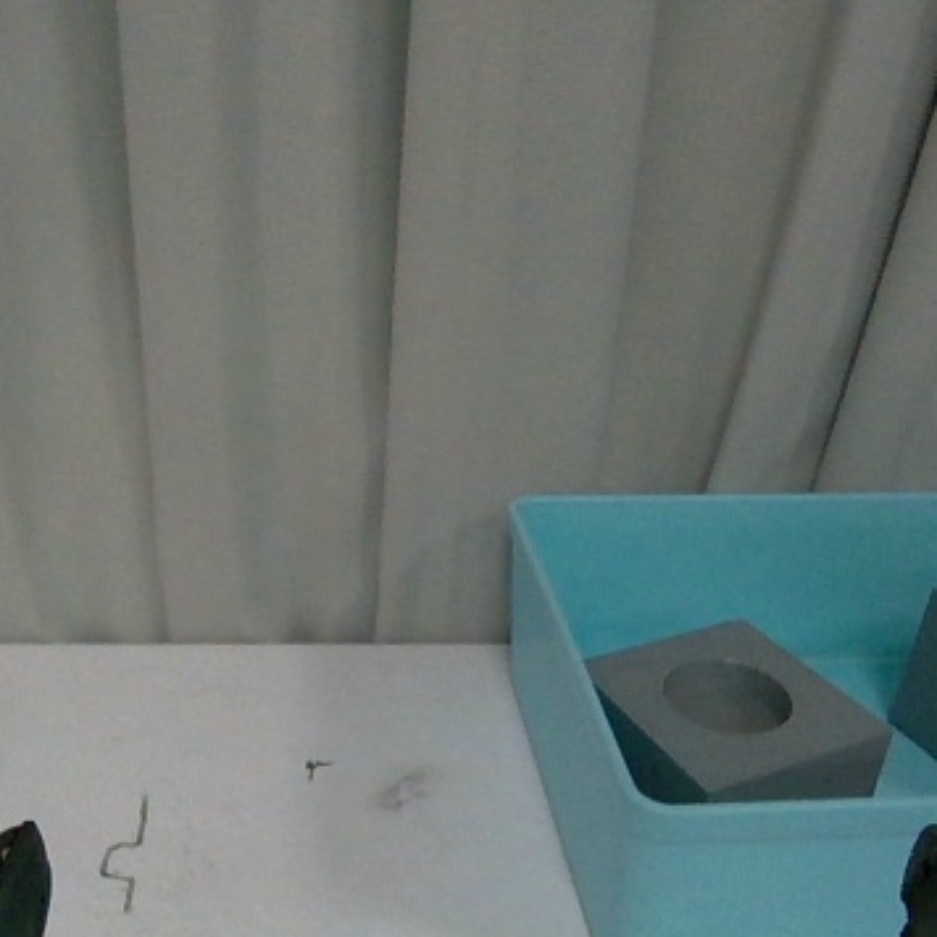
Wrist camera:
What is the box at pixel [719, 896]'s position relative to the fingertips, in the tool frame in inches?
Answer: right 4.6 / down 7.8 / forward 7.4
